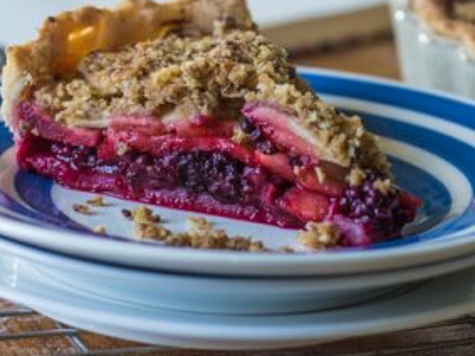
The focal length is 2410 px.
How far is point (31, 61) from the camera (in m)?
0.68
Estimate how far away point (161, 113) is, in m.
0.67
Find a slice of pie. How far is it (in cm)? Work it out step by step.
Location: (197, 120)
Edges: (9, 56), (415, 200)
Size in the image = sqrt((415 - 9)^2 + (200 - 56)^2) = 431 px
Physical size: about 11.9 cm
Depth = focal length * physical size / size in the image = 2410 * 11.9 / 431 = 66.5 cm
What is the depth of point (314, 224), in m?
0.64
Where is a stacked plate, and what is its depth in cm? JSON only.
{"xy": [229, 287], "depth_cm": 59.5}
